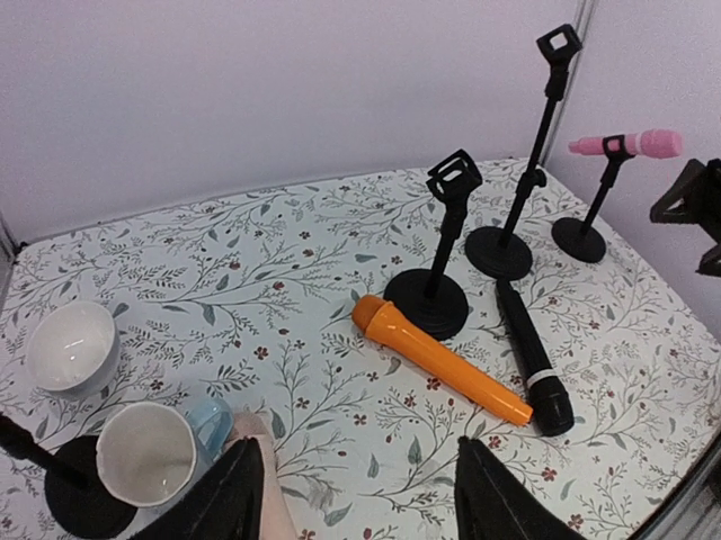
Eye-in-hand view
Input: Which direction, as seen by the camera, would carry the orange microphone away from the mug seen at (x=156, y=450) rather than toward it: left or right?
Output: right
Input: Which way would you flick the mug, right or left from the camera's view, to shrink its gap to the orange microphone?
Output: right
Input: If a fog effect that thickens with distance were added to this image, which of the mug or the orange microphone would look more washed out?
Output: the orange microphone
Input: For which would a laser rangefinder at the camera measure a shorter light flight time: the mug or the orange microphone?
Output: the mug
